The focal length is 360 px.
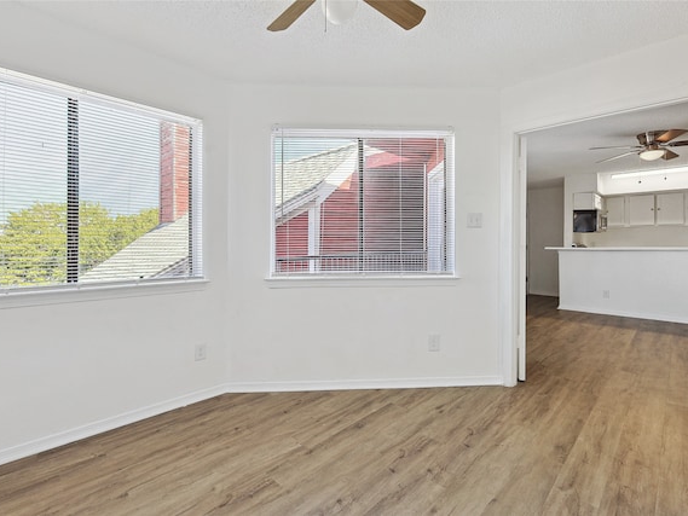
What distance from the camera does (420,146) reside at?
114 inches

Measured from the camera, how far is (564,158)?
17.6ft

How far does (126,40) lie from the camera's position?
2.27 metres

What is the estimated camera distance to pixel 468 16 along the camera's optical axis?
195 centimetres

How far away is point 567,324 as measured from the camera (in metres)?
5.15

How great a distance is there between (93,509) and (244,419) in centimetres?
90

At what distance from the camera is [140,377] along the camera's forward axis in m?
2.40

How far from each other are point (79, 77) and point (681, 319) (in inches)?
293

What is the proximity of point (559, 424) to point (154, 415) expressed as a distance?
2640 mm

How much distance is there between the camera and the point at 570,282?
6287 millimetres

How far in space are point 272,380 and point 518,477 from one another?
178 centimetres

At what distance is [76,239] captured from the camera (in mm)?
2181

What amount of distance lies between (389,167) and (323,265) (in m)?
0.95

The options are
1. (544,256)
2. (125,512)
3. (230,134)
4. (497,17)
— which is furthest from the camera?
(544,256)

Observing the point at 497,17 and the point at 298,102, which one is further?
the point at 298,102

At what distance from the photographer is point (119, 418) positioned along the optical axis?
231 cm

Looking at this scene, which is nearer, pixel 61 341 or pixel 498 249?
pixel 61 341

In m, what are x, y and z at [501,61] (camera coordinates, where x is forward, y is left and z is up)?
(2.43, -1.06, 1.33)

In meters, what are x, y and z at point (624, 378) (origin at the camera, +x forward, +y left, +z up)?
(3.06, -2.40, -1.03)

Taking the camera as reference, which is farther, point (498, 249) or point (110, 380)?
point (498, 249)

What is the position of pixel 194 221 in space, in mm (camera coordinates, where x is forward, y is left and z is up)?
(2672, 1097, 265)

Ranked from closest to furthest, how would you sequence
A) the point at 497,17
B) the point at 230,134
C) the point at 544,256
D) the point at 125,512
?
the point at 125,512 < the point at 497,17 < the point at 230,134 < the point at 544,256

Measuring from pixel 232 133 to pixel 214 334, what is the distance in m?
1.54
